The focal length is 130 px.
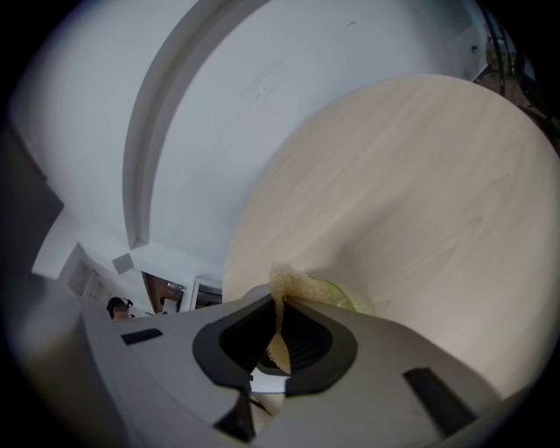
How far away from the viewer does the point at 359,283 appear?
0.148m

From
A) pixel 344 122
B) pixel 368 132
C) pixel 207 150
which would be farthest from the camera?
pixel 207 150

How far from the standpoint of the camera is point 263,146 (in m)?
0.599

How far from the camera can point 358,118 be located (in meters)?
0.268

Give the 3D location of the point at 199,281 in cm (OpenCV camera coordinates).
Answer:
(-82.0, 54.0, 113.2)

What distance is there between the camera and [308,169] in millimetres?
347

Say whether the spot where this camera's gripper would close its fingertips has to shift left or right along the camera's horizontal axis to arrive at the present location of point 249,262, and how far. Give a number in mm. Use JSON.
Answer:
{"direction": "left", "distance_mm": 90}

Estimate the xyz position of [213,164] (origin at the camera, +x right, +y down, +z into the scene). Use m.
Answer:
(-0.368, -0.341, 0.632)

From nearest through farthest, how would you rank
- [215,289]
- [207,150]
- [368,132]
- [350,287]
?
1. [350,287]
2. [368,132]
3. [207,150]
4. [215,289]

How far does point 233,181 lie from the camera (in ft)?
2.305

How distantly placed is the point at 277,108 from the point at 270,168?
29.3cm

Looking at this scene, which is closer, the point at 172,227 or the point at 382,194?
the point at 382,194

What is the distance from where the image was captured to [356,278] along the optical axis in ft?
0.503

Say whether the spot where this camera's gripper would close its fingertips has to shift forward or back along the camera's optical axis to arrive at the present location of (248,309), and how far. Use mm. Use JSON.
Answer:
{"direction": "back", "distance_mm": 31}

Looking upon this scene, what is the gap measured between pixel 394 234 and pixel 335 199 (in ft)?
0.396

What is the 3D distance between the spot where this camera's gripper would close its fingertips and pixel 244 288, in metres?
0.294

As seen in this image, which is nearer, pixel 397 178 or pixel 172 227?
pixel 397 178

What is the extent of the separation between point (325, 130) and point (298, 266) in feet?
1.380

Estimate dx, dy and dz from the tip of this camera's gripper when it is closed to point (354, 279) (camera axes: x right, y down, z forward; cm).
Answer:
(10.3, 1.6, 4.8)

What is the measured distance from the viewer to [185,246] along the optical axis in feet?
3.329

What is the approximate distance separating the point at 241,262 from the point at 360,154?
0.456 meters

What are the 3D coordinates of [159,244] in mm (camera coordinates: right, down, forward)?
(-1181, 171, 1004)

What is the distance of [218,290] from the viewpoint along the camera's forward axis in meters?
1.378

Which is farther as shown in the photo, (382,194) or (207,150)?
(207,150)

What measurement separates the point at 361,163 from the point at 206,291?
191.2cm

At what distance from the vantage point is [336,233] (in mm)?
206

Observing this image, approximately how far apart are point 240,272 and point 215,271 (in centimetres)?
103.7
